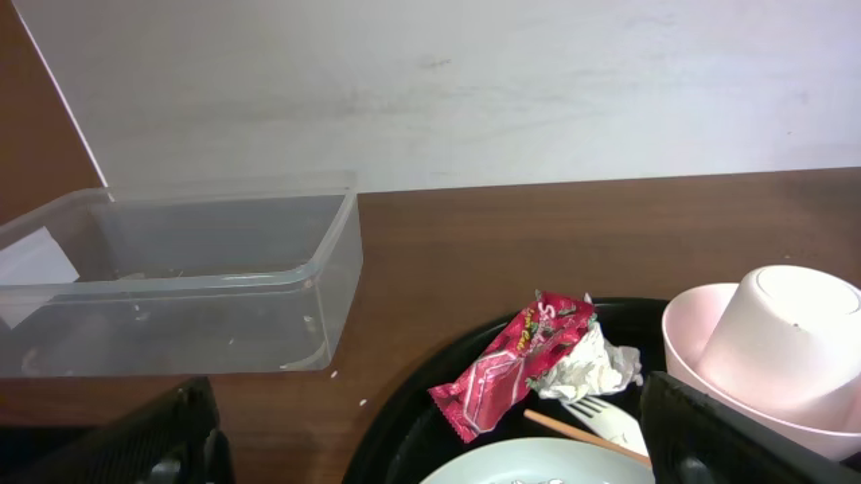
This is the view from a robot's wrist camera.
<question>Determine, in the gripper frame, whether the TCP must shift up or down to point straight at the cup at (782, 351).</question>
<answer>down</answer>
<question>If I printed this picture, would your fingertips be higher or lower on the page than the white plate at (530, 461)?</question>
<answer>higher</answer>
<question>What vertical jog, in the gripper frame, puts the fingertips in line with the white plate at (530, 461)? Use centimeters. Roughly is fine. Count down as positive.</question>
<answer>15</answer>
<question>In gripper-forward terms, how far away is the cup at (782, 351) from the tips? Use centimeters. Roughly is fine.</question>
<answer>10</answer>
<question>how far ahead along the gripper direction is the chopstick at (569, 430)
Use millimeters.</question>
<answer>115</answer>
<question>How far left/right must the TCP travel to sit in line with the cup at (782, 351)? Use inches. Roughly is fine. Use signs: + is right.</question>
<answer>7</answer>
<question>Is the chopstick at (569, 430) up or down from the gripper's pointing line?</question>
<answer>down</answer>
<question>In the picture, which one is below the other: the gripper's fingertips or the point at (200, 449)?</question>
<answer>the point at (200, 449)</answer>
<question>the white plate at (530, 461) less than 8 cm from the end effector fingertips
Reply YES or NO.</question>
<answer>NO</answer>
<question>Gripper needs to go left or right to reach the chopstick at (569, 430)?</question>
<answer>right</answer>
